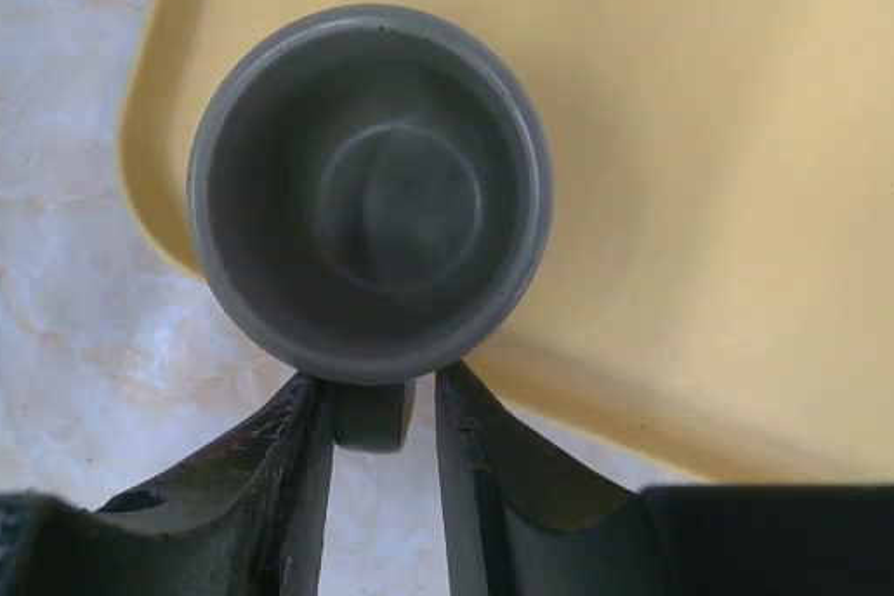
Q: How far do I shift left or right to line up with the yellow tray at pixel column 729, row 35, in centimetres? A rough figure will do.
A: 8 cm right.
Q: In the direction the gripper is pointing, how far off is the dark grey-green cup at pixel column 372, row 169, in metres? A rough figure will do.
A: 0.04 m.
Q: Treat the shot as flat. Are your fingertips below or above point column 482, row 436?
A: Above.
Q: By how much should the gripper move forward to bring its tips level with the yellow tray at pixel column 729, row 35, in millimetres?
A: 67 mm.
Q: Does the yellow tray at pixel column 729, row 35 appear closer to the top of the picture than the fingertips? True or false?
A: True.
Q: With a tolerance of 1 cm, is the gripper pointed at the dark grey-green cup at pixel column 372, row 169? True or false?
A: False.
